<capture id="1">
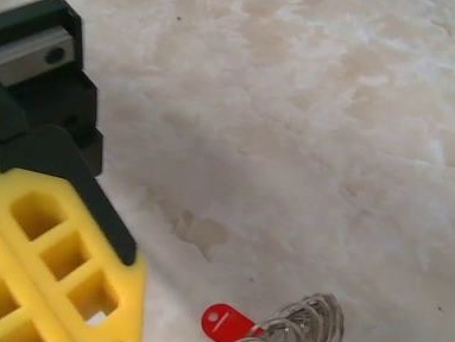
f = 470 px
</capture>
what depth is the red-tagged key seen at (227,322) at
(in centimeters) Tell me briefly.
26.8 cm or so.
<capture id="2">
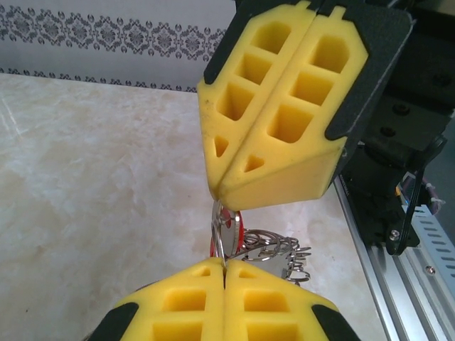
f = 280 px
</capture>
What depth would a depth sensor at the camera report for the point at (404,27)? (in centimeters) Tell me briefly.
Looks like 7.3 cm.
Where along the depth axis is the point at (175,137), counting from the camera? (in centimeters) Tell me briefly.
The point at (175,137) sits about 46.3 cm away.
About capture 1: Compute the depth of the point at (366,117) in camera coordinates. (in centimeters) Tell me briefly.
37.5 cm from the camera.
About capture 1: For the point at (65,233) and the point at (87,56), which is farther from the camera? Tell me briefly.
the point at (87,56)
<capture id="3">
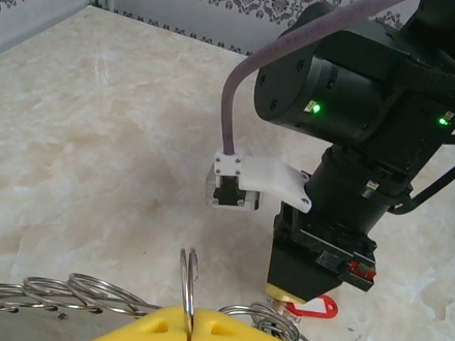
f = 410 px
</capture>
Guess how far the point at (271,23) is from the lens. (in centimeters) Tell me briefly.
I'd say 74.4 cm.
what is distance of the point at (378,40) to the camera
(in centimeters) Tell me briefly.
I'd say 21.6 cm.
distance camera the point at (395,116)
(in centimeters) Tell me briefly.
It's about 25.0 cm away.
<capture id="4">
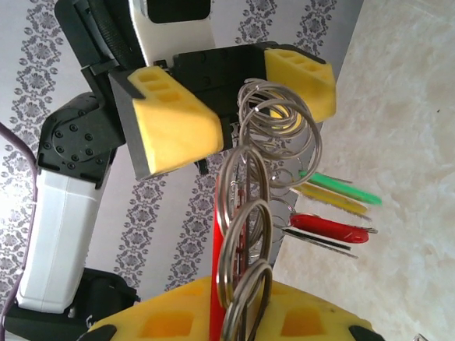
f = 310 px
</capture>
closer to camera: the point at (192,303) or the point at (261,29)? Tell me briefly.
The point at (192,303) is in front.
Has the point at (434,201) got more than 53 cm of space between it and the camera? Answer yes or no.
no
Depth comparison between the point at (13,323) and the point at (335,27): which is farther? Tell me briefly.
The farther one is the point at (335,27).
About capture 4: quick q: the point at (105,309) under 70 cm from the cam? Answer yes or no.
yes
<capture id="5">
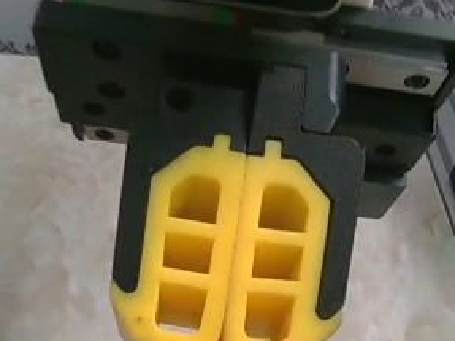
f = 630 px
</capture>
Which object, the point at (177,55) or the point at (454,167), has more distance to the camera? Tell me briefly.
the point at (454,167)
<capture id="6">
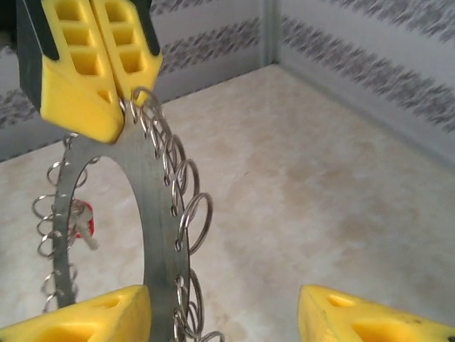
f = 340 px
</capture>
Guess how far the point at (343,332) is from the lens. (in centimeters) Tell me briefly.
Around 6.5 cm.
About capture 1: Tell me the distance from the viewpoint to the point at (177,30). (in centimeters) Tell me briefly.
The point at (177,30) sits about 47.7 cm away.
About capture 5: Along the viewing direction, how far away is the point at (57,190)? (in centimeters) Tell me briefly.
About 48.3 cm.
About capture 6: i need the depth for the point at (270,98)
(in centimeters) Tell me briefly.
About 75.7 cm from the camera.
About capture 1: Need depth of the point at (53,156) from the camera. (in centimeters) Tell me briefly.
I'd say 11.3 cm.
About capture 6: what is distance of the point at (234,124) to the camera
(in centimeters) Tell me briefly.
It's 69.6 cm away.
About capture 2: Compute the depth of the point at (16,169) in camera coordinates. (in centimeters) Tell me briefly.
Roughly 37.9 cm.
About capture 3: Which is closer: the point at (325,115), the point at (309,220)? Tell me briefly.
I'd say the point at (325,115).
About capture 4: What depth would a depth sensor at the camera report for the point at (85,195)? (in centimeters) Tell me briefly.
I'd say 28.9 cm.
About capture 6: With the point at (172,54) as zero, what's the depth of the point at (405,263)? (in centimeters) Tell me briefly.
Looks like -34.7 cm.
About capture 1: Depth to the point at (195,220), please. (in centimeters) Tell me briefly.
It's roughly 32.2 cm from the lens.
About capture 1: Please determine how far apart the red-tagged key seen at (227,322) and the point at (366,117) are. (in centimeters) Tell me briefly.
My estimate is 20.3 cm.
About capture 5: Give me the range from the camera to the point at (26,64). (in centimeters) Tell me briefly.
The depth is 62.7 cm.
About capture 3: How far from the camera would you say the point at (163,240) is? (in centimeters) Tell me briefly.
Depth: 38.9 cm.
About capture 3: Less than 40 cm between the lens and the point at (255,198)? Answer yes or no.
yes
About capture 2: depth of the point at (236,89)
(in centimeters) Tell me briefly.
It's roughly 8.9 cm from the lens.
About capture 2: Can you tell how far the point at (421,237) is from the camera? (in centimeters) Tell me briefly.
It's 35.6 cm away.
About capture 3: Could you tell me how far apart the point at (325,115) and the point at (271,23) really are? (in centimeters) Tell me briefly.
About 56.4 cm, straight-line.
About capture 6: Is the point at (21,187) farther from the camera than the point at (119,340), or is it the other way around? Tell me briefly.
The point at (21,187) is farther.
